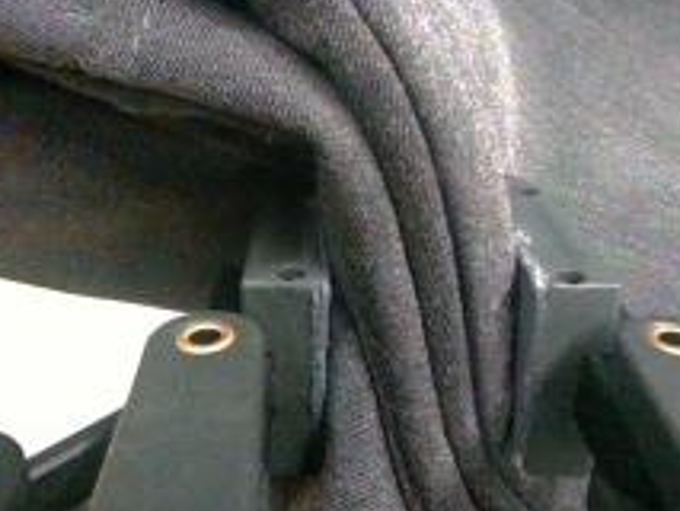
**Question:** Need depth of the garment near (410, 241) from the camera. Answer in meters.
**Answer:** 0.080

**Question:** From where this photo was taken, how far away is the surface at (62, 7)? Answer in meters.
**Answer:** 0.077

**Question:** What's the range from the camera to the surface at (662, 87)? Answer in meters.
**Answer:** 0.145

